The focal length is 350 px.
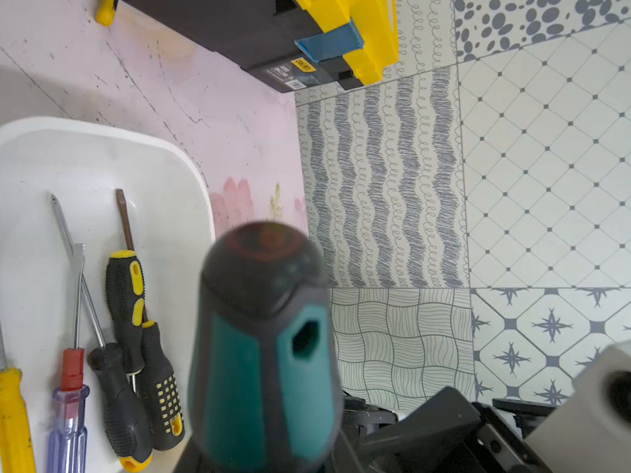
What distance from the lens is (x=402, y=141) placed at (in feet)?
2.230

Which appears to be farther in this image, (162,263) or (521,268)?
(521,268)

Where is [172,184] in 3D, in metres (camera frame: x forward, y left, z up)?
(0.254, 0.109, 0.037)

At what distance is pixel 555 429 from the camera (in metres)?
0.187

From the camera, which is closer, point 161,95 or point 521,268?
point 161,95

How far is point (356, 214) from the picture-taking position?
2.386 ft

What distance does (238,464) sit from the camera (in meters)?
0.056

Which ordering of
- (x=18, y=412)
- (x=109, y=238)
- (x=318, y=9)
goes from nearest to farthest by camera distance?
(x=18, y=412) < (x=109, y=238) < (x=318, y=9)

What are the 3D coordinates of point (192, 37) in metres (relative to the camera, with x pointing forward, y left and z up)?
(0.351, 0.128, 0.191)

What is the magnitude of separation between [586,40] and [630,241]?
0.283m

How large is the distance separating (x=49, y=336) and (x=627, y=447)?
0.291 metres

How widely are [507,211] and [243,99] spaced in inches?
18.38

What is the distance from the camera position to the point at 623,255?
602 millimetres

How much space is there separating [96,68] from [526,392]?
0.775m

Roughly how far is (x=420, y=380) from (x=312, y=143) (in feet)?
1.622

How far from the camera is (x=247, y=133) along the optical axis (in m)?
0.466

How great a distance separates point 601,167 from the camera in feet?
1.948

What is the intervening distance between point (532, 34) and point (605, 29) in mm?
85

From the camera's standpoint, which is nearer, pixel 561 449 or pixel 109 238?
pixel 561 449

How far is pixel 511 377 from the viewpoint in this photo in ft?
2.229

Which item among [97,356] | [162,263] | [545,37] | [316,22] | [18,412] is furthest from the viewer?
[545,37]

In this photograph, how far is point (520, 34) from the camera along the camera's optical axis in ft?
1.980

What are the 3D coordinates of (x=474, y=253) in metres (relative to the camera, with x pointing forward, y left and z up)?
(0.667, -0.270, -0.028)
